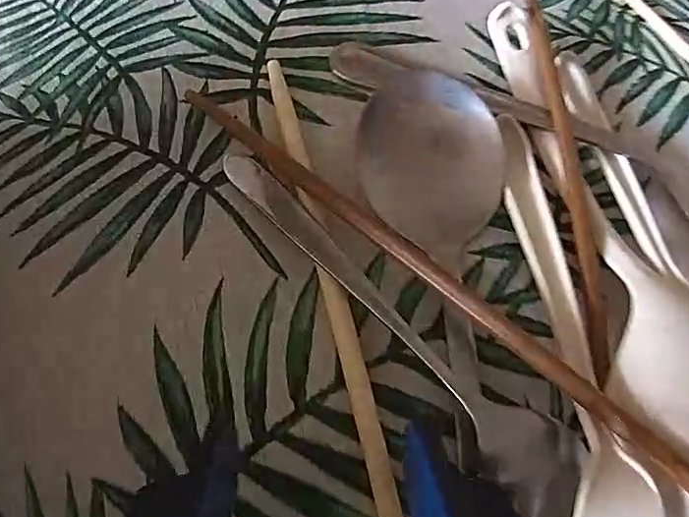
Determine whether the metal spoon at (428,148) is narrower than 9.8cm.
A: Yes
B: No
A
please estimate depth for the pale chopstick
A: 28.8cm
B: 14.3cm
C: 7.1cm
B
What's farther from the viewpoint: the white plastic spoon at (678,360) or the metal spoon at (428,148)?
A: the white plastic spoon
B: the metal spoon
B
